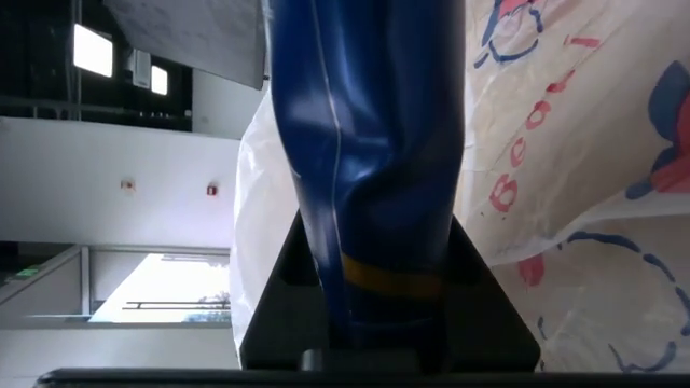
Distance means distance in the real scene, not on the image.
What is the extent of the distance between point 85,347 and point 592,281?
104.71 inches

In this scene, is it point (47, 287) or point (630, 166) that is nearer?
point (630, 166)

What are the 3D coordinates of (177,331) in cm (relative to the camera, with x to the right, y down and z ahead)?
(-103.6, 83.9, 218.7)

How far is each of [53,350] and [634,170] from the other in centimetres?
273.7

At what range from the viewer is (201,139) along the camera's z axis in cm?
321.1

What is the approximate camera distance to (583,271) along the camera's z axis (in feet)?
0.34

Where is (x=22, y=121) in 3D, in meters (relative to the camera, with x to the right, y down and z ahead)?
(-2.665, -0.625, 2.901)

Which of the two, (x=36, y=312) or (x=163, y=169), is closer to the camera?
(x=36, y=312)

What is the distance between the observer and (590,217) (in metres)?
0.10

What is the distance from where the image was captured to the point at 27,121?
2.91 metres

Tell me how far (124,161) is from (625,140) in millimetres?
3663

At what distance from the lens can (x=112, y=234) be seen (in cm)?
322.3

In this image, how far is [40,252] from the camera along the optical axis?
121.98 inches

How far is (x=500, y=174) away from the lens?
0.476 feet

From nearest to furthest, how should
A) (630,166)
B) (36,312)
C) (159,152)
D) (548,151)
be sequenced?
(630,166)
(548,151)
(36,312)
(159,152)

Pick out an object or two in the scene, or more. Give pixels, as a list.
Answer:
- blue tube (372,161)

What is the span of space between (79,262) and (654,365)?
3913 mm

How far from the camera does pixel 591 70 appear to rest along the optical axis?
10.5cm
